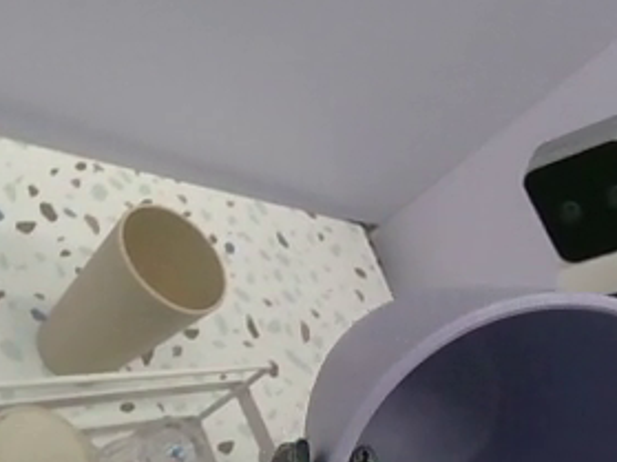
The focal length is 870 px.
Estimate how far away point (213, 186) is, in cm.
88.9
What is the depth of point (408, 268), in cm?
110.7
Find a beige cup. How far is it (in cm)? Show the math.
Position in the image: (100, 310)
Edge pixels: (85, 265), (169, 337)
Size in the image = sqrt((169 - 85)^2 + (337 - 265)^2) = 111 px
Real size: about 7.2 cm
Distance from the camera = focal length * real size / size in the image = 870 * 7.2 / 111 = 56.4 cm
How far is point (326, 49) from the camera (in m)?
0.790
